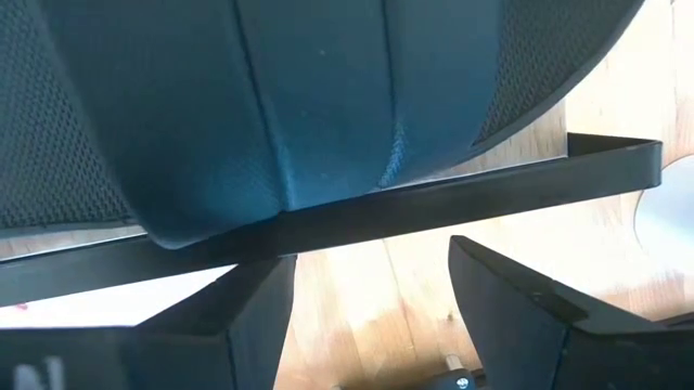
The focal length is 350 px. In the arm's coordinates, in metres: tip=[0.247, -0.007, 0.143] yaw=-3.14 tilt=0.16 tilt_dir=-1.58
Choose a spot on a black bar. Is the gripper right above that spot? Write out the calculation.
Black bar: at (435, 200)
Spot straight below the gripper: (359, 177)
Gap right in the picture: about 0.012 m
Gap up in the picture: about 0.020 m (measured in the arm's xy plane; from this camera angle, the point appears below the landing spot)
Picture right, in the arm's axes = (cos(yaw), sin(yaw)) = (cos(-3.14), sin(-3.14)) = (-1.000, -0.002)
Picture up, in the arm's axes = (-sin(yaw), cos(yaw)) = (0.002, -1.000)
Move = gap right * picture right + gap up * picture up = 0.012 * (-1.000, -0.002) + 0.020 * (0.002, -1.000) = (-0.012, -0.020) m
New position = tip + move = (0.247, -0.007) + (-0.012, -0.020) = (0.235, -0.027) m
Length of the move = sqrt((-0.012)^2 + (-0.020)^2) = 0.023 m
Lined up (within 0.02 m)? 0.023 >= 0.02, so no
